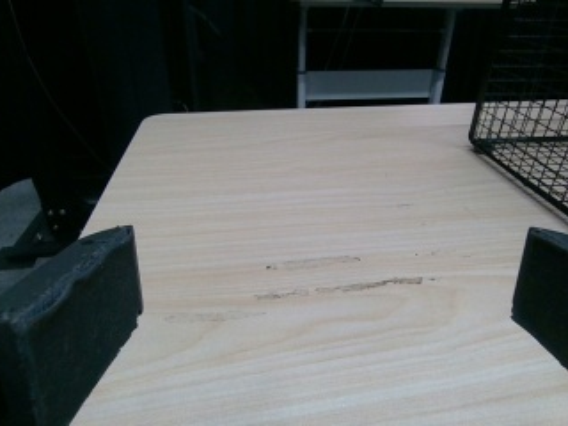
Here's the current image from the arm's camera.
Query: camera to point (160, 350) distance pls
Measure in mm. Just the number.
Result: 183
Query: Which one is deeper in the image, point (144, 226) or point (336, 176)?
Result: point (336, 176)
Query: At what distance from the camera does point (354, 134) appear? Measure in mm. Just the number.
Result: 430
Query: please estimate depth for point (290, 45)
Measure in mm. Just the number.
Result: 2038
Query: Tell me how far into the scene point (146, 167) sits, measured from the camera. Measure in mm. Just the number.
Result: 365
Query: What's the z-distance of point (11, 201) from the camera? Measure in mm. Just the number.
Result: 1614
